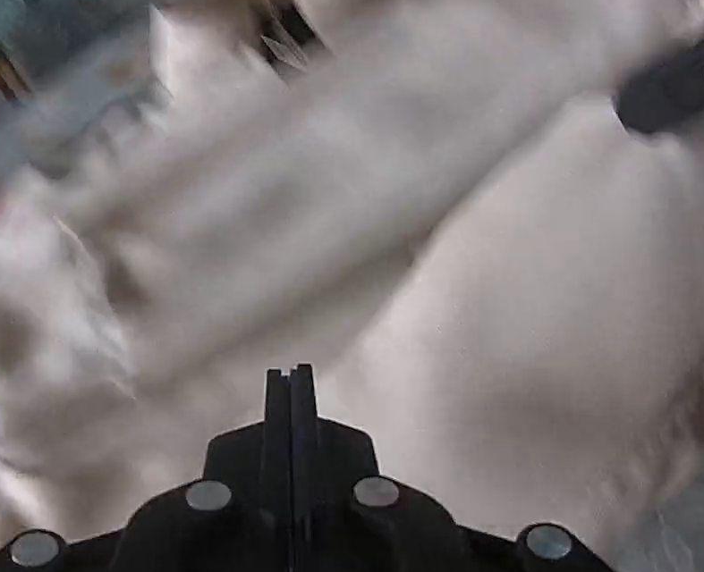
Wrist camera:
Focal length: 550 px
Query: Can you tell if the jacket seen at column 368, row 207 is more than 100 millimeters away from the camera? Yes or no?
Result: yes
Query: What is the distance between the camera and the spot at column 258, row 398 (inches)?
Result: About 7.1 inches from the camera.
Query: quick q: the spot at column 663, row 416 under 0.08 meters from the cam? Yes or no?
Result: no
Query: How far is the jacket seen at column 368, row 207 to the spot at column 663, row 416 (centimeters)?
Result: Approximately 14.2 centimeters.
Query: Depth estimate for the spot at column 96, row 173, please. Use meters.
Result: Somewhere near 0.311 meters.
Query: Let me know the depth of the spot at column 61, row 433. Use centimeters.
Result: I'd say 18.5 centimeters.
